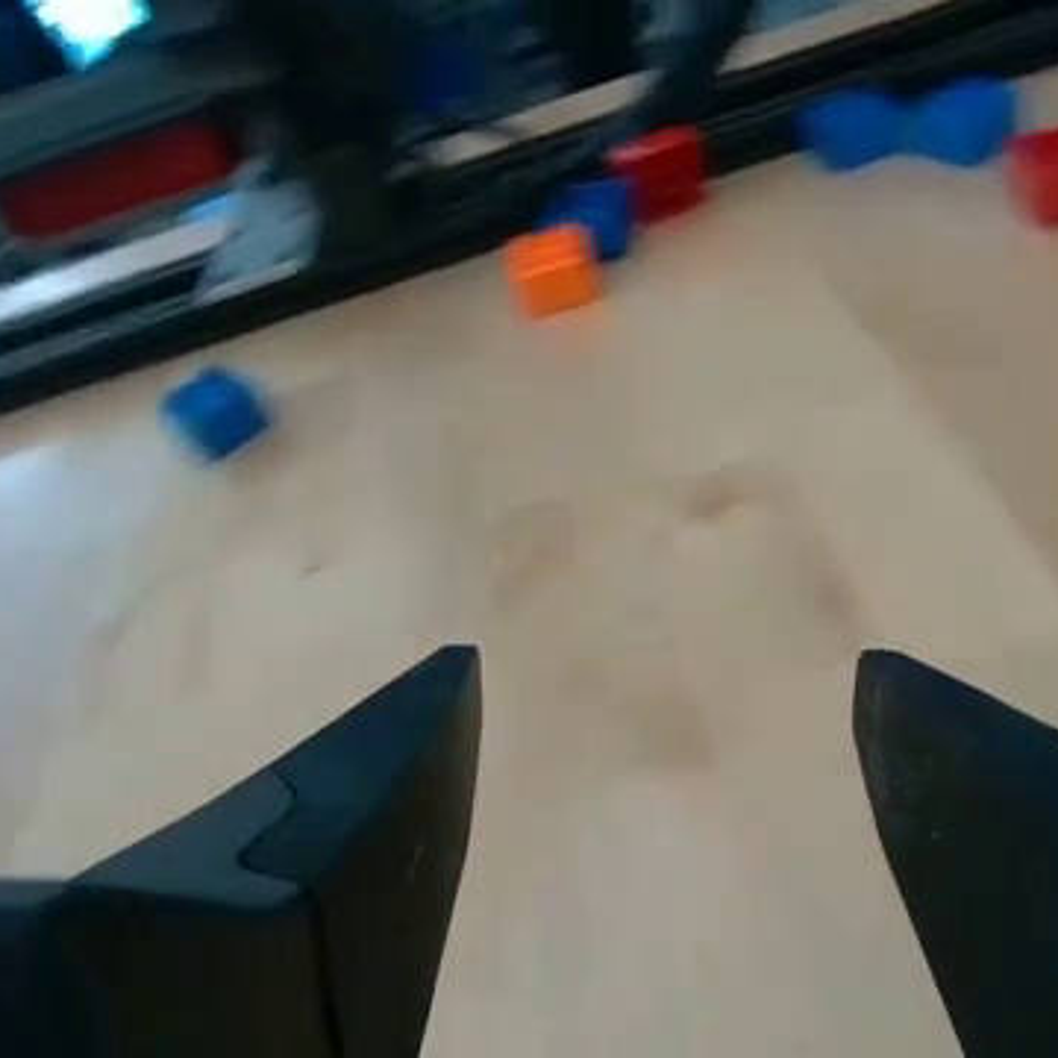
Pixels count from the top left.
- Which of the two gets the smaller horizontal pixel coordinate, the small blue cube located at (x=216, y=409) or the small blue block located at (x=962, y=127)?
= the small blue cube
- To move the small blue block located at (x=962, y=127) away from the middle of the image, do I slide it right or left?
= right
